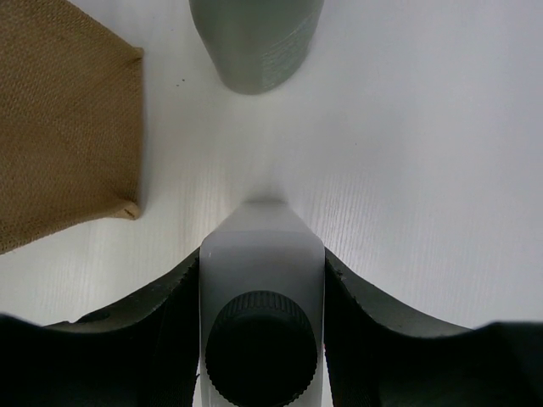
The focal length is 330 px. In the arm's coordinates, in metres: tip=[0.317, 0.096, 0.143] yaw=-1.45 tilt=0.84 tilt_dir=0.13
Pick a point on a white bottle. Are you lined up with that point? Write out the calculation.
White bottle: pixel (263, 259)
Spot straight below the gripper: (263, 251)
Error right in the picture: about 0.000 m
Error up in the picture: about 0.004 m
Picture right, in the arm's axes = (cos(yaw), sin(yaw)) = (cos(-1.45), sin(-1.45)) = (0.121, -0.993)
Picture up, in the arm's axes = (-sin(yaw), cos(yaw)) = (0.993, 0.121)
Move = error right * picture right + error up * picture up = 0.000 * (0.121, -0.993) + 0.004 * (0.993, 0.121) = (0.004, 0.000) m
Target = tip + move = (0.317, 0.096) + (0.004, 0.000) = (0.321, 0.096) m
Length of the move = sqrt(0.004^2 + 0.000^2) = 0.004 m
Lined up (within 0.02 m)? 0.004 < 0.02, so yes
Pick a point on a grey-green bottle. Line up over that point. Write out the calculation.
Grey-green bottle: pixel (257, 40)
Spot straight below the gripper: (263, 251)
Error right in the picture: about -0.004 m
Error up in the picture: about 0.102 m
Picture right, in the arm's axes = (cos(yaw), sin(yaw)) = (cos(-1.45), sin(-1.45)) = (0.121, -0.993)
Picture up, in the arm's axes = (-sin(yaw), cos(yaw)) = (0.993, 0.121)
Move = error right * picture right + error up * picture up = -0.004 * (0.121, -0.993) + 0.102 * (0.993, 0.121) = (0.101, 0.016) m
Target = tip + move = (0.317, 0.096) + (0.101, 0.016) = (0.418, 0.112) m
Length of the move = sqrt(0.101^2 + 0.016^2) = 0.102 m
Already lined up (within 0.02 m)? 0.102 >= 0.02, so no
